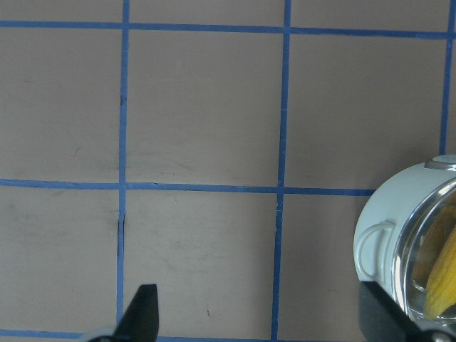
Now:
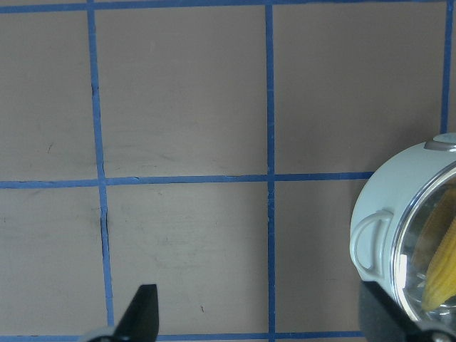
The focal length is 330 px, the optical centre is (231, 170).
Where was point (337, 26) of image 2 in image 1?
[346, 56]
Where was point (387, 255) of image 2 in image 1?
[389, 264]
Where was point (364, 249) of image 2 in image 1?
[367, 258]
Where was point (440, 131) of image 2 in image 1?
[439, 153]
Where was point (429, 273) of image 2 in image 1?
[429, 283]
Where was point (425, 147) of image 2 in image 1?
[425, 166]
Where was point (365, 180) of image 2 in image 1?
[368, 197]
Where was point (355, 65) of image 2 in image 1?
[362, 91]
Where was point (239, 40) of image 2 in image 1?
[257, 63]
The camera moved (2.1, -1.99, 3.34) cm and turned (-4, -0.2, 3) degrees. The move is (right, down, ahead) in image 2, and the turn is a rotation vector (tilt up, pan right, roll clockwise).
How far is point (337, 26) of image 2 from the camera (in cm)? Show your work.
Match in image 1: (346, 56)
Lens distortion: small
Corrected for the turn = (346, 56) rotated by (4, 0.2, -3) degrees = (344, 23)
Parallax in x = 344 - 337 = 7 px, too small to triangulate
Estimated depth ≈ 44.2 cm
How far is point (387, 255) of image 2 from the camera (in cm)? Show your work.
Match in image 1: (389, 264)
Lens distortion: small
Corrected for the turn = (389, 264) rotated by (4, 0.2, -3) degrees = (392, 231)
Parallax in y = 231 - 255 = -24 px
Pixels from centre = 231 - 170 = 61 px
Depth = (focal length · move down - pixels from centre · move ahead) / parallax = (330 · (-1.99) - 61 · 3.34) / (-24) = (-656.7 - 203.74) / (-24) = -860.44 / (-24) = 35.9 cm
